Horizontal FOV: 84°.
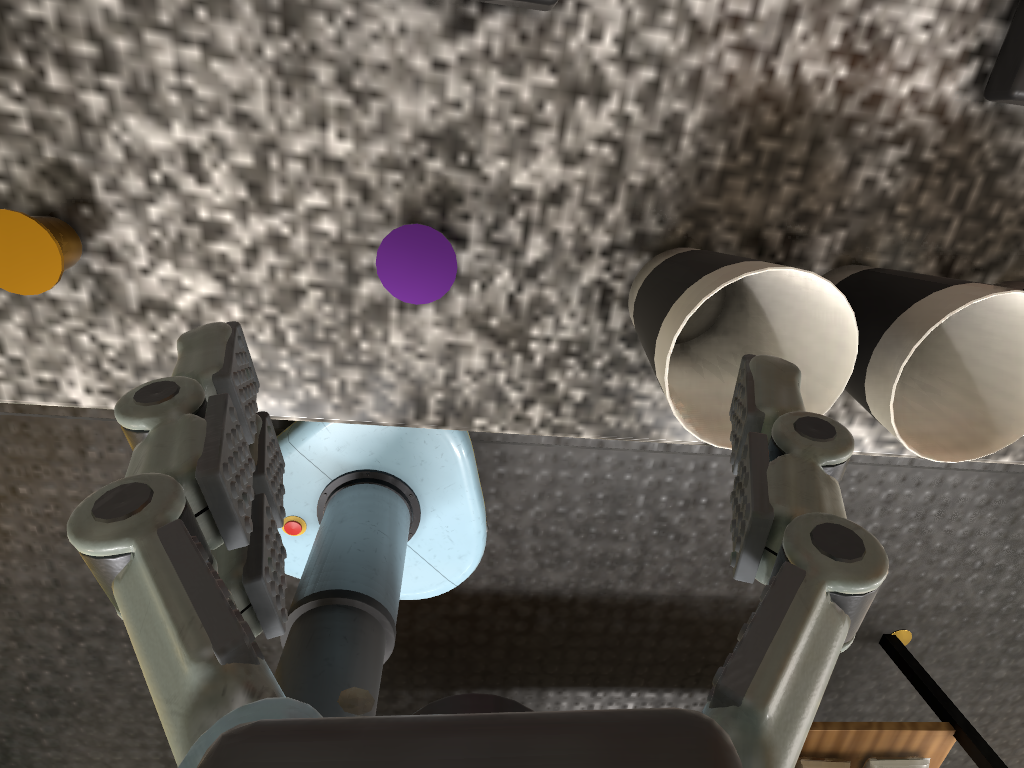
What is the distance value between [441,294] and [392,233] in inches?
1.37

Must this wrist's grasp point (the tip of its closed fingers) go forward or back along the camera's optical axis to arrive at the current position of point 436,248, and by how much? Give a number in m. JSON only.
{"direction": "forward", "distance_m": 0.113}

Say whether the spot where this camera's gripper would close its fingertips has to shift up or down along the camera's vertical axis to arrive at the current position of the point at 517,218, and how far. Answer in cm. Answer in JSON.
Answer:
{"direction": "up", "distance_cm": 8.4}

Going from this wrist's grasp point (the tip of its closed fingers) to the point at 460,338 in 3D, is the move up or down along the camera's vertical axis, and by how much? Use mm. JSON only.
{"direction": "up", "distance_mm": 26}

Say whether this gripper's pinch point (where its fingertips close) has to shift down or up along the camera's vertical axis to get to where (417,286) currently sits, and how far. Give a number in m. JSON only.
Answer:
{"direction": "up", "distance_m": 0.047}

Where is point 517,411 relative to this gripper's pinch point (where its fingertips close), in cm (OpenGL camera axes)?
(0.6, -1.4, -18.2)

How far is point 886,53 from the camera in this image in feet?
0.873

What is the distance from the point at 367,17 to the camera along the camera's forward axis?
0.245m

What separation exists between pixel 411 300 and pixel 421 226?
34mm

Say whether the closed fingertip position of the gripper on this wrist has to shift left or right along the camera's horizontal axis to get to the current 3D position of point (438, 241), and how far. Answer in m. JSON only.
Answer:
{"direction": "left", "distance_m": 0.030}

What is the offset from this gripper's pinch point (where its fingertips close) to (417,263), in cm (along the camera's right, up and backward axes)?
(-4.0, 5.7, -11.5)

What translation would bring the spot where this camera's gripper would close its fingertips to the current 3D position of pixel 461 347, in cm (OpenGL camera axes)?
(-2.4, 2.2, -16.3)

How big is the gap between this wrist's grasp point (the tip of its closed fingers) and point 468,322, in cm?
16.3

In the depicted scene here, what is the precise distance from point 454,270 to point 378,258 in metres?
0.035

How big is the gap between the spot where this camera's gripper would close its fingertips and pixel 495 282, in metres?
0.160

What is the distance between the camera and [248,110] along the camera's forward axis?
0.839ft

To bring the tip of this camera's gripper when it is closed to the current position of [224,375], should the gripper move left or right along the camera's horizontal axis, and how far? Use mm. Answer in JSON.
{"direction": "left", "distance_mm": 54}

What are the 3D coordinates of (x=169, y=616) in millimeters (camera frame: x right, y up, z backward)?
(-41, -28, -68)

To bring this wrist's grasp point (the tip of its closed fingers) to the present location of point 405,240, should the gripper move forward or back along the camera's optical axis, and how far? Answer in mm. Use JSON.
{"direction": "forward", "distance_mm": 111}

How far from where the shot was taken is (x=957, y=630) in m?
1.762
